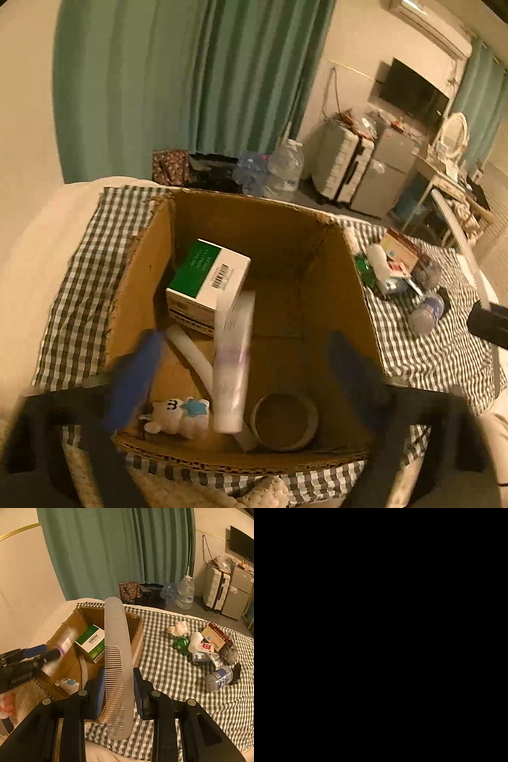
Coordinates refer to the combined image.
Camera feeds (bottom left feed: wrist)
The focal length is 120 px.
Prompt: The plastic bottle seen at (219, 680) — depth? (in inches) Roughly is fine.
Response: Roughly 10 in.

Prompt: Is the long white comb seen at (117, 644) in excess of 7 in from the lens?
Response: No.

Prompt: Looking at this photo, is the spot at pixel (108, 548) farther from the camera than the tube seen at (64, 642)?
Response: Yes.

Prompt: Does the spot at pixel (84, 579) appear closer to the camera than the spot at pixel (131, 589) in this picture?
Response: Yes.

